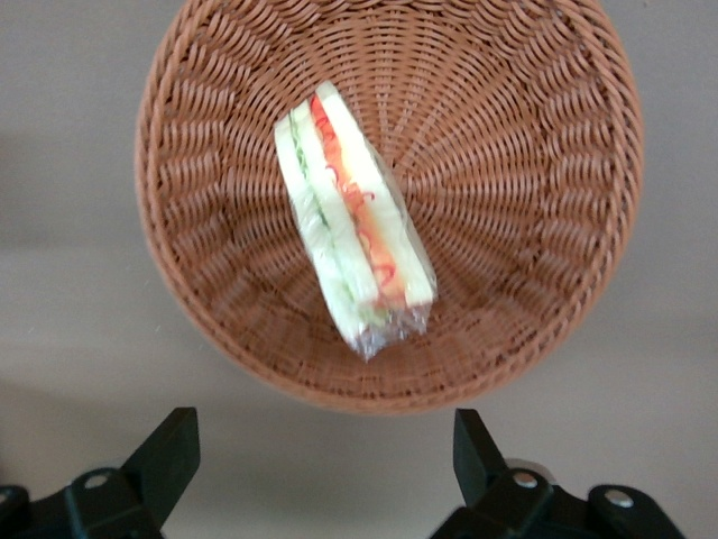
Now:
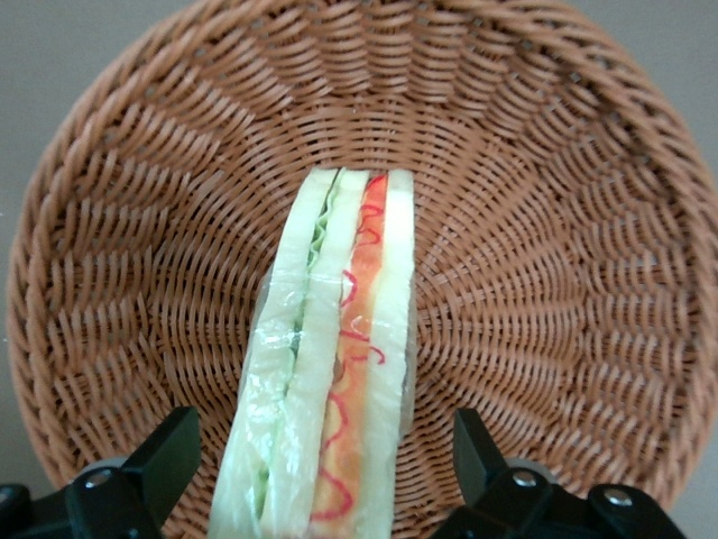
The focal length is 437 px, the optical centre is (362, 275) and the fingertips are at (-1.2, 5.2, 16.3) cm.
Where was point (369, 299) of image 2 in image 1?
[347, 170]
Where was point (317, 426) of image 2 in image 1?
[359, 250]
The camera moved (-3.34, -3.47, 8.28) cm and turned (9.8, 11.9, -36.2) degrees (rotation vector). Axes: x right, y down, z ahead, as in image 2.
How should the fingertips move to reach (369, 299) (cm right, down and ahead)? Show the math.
Same point in image 1: (347, 170)
Lens distortion: small
Without the rotation = (347, 170) rotated by (-9.8, -11.9, 36.2) degrees = (304, 225)
Parallax in y = 225 - 299 = -74 px
Pixels from centre = 225 - 275 = -50 px
Depth = (focal length * move down - pixels from centre * move ahead) / parallax = (437 * (-3.47) - (-50) * 8.28) / (-74) = (-1516.39 - (-414)) / (-74) = -1102.39 / (-74) = 14.9 cm
Right of the camera = (x - centre x) * depth / focal length = (369 - 362) * 14.9 / 437 = 0.2 cm
Down from the camera = (y - centre y) * depth / focal length = (299 - 275) * 14.9 / 437 = 0.8 cm
Offset = (right, down, depth) - fingertips = (0.2, 0.8, 14.9) - (-1.2, 5.2, 16.3) = (1.4, -4.4, -1.4) cm
If I closed now, would that point be between the fingertips? no
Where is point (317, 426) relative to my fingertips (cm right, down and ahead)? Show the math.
Same point in image 1: (359, 250)
Lens distortion: small
Without the rotation = (359, 250) rotated by (-9.8, -11.9, 36.2) degrees = (265, 295)
Parallax in y = 295 - 426 = -131 px
Pixels from centre = 295 - 275 = 20 px
Depth = (focal length * move down - pixels from centre * move ahead) / parallax = (437 * (-3.47) - 20 * 8.28) / (-131) = (-1516.39 - 165.6) / (-131) = -1681.99 / (-131) = 12.8 cm
Right of the camera = (x - centre x) * depth / focal length = (317 - 362) * 12.8 / 437 = -1.3 cm
Down from the camera = (y - centre y) * depth / focal length = (426 - 275) * 12.8 / 437 = 4.4 cm
Offset = (right, down, depth) - fingertips = (-1.3, 4.4, 12.8) - (-1.2, 5.2, 16.3) = (-0.1, -0.8, -3.5) cm
If I closed now, would that point be between the fingertips? maybe
